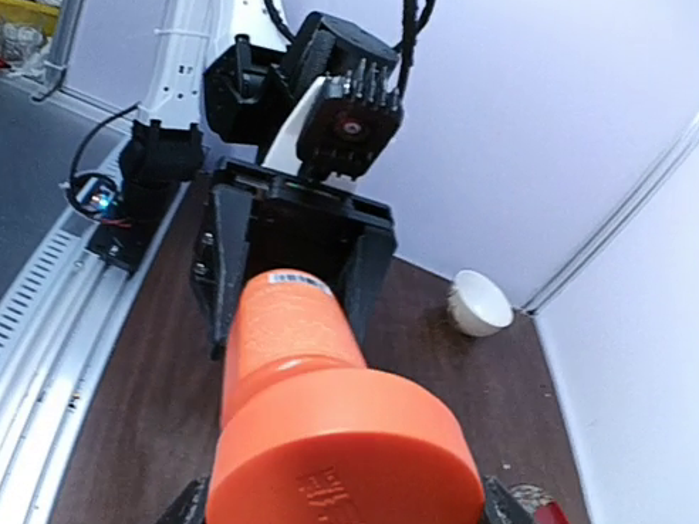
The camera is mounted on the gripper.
Which would the camera see as farther away: pixel (127,456) or pixel (374,41)?
pixel (127,456)
Need the farther of pixel (630,300) and pixel (608,16) from the camera.
pixel (630,300)
In this picture, how far from the camera is pixel (522,317)?
~91.1 cm
Which of the two, pixel (78,394) or pixel (12,40), is further from the camera?
pixel (12,40)
Pixel (127,456) is how far from pixel (608,16)?
~85.3 cm
Between pixel (78,394) and pixel (630,300), what's the distance?
~84.2 cm
